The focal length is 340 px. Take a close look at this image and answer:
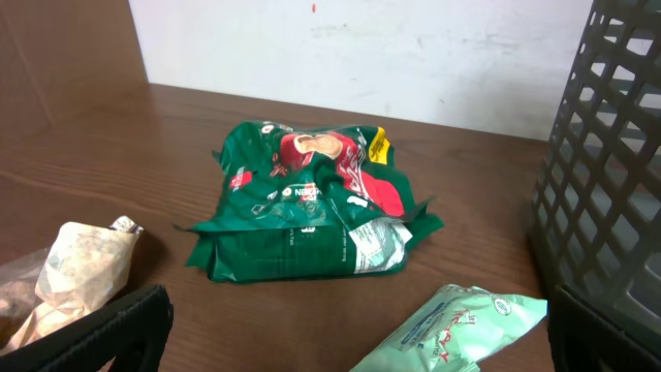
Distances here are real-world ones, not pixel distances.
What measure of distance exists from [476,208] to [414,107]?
0.256 meters

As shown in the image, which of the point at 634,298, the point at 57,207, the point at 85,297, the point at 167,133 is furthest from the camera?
the point at 167,133

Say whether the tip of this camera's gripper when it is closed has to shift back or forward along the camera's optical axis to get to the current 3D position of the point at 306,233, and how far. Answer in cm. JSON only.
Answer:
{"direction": "forward", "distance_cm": 17.8}

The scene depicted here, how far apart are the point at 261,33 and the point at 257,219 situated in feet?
1.486

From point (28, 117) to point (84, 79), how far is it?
113 millimetres

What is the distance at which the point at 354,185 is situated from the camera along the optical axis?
1.131ft

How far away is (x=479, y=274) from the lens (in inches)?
12.82

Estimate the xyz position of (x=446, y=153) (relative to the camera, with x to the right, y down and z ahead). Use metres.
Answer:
(0.176, -0.052, 0.522)

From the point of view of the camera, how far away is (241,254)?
281 millimetres

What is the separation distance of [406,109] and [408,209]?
0.308 m

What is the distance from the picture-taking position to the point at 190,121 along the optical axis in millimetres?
570

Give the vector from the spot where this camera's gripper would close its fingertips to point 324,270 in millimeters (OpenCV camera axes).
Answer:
(-7, 39, 199)

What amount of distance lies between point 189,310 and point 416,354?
0.608 ft

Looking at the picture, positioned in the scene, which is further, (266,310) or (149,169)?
(149,169)

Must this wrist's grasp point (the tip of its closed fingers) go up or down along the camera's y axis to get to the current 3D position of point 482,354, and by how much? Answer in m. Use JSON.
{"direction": "down", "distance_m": 0.070}

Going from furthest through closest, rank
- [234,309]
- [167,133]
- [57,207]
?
[167,133]
[57,207]
[234,309]

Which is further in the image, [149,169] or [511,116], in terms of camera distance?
[511,116]

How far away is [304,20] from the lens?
1.872 ft

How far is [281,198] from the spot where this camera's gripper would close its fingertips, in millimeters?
187

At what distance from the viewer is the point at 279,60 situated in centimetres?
62.0

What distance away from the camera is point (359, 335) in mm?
267

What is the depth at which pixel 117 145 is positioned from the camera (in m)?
0.495

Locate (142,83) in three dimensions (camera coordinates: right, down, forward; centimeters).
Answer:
(-40.1, -21.7, 69.7)

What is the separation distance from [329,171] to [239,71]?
1.444 ft

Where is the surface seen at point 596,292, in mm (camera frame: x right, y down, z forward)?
(181, 73, 228)

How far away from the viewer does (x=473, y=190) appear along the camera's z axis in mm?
443

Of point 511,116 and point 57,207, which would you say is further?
point 511,116
